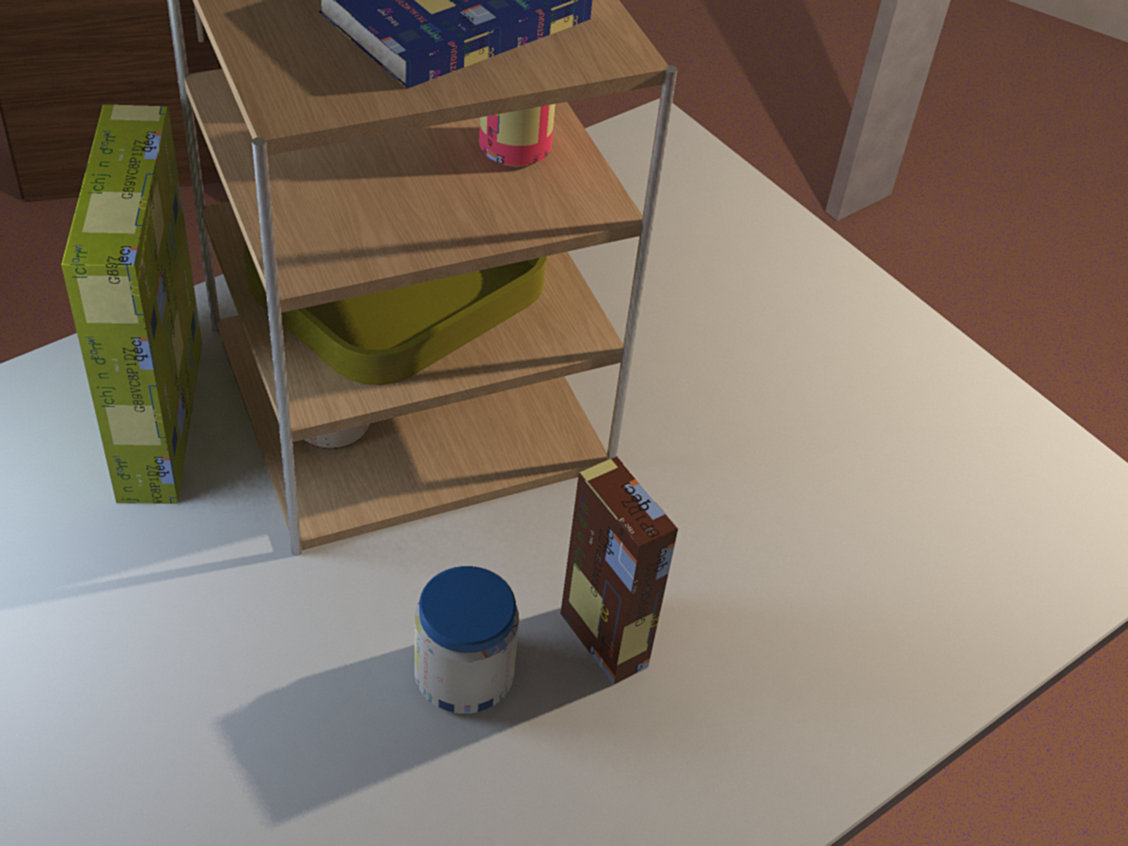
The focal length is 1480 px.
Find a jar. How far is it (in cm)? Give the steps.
Location: (465, 639)
Edges: (466, 566), (466, 712)
Size in pixels = 712 − 566 = 146 px
True size ≈ 12.6 cm
Distance = focal length × true size / size in pixels = 1480 × 12.6 / 146 = 127.7 cm
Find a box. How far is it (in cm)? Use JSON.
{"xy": [617, 569], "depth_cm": 120.0}
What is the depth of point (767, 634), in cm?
134.5
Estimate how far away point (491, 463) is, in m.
1.439
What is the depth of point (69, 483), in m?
1.400
